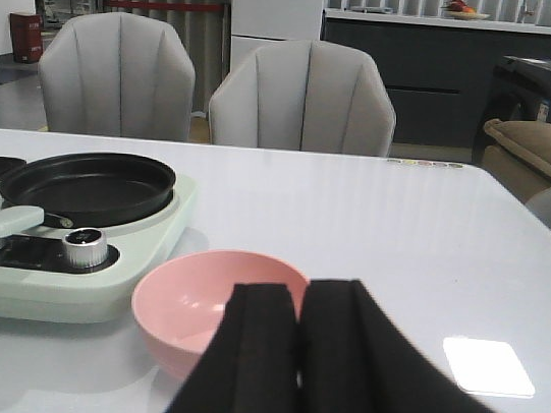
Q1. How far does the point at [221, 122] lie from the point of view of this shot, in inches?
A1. about 49.9 in

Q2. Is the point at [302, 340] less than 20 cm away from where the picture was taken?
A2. yes

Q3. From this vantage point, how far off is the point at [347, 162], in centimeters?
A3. about 87.6 cm

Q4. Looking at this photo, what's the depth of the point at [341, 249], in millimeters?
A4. about 579 mm

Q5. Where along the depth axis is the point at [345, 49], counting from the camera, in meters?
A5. about 1.332 m

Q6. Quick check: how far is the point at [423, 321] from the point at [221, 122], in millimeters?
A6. about 910 mm

